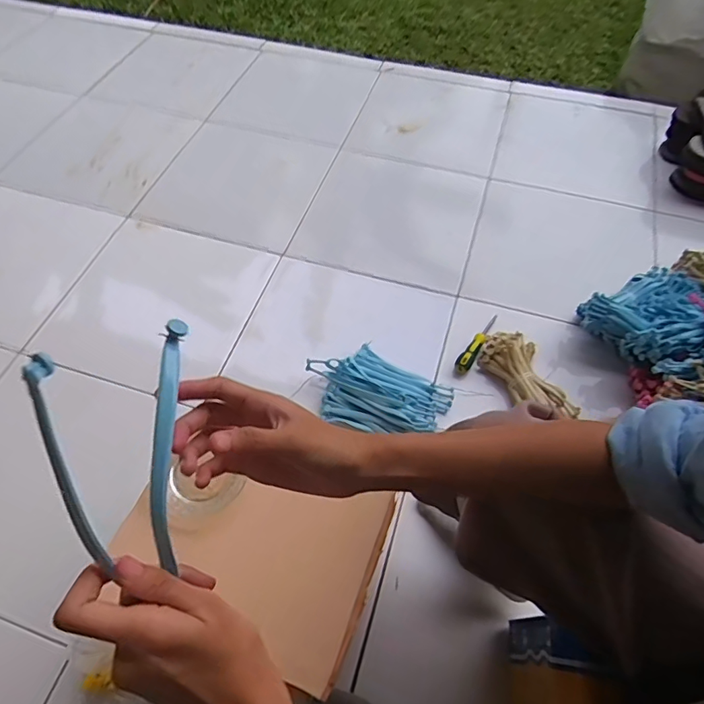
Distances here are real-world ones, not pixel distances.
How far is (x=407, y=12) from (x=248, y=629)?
248.2 cm

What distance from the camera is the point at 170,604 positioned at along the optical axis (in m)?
0.259

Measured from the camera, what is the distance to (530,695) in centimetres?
54.1

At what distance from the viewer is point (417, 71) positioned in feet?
4.538

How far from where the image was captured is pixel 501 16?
2.120 metres

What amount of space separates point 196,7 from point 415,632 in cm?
232.6

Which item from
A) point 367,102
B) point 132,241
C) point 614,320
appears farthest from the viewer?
point 367,102

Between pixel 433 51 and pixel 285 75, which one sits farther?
pixel 433 51

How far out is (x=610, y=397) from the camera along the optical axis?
0.959 m

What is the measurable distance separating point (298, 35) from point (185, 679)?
7.184 ft

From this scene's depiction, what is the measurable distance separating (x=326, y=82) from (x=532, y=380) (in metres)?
1.207

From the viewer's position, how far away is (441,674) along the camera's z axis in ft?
2.351

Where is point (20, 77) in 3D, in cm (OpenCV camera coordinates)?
(-108.1, -89.6, 158.0)

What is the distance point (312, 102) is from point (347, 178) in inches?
13.29

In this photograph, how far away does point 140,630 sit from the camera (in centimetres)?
24.7

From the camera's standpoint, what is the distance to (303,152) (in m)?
1.350

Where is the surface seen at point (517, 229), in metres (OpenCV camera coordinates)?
(0.453, -0.335, 1.322)

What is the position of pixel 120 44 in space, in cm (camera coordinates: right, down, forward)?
(-73.6, -97.8, 153.8)

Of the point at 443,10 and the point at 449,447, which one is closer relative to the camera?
the point at 449,447

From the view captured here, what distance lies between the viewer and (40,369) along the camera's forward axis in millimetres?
242

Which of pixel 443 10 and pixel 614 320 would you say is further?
pixel 443 10

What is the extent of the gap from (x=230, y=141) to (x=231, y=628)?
1296 mm

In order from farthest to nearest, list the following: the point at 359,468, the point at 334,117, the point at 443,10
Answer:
the point at 443,10, the point at 334,117, the point at 359,468
